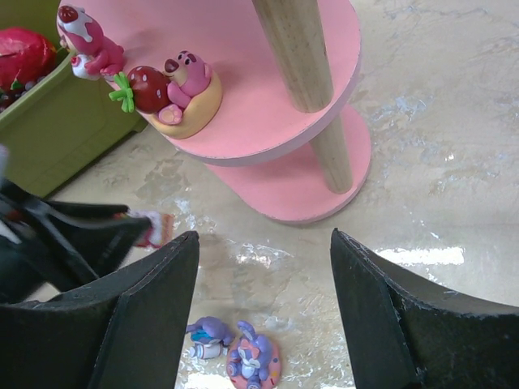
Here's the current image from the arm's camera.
How far is it, along the gripper's heading, from the fingertips to the small purple toy near (212, 335)?
Answer: ~18 mm
Check the distance from my fingertips to the purple bunny near (251, 358).
Answer: ~217 mm
How far off are the gripper fingertips from the bottom board near (285, 188)?
Answer: ~240 mm
Is the small purple toy near (212, 335) located at the right of the gripper, in this picture?
Answer: no
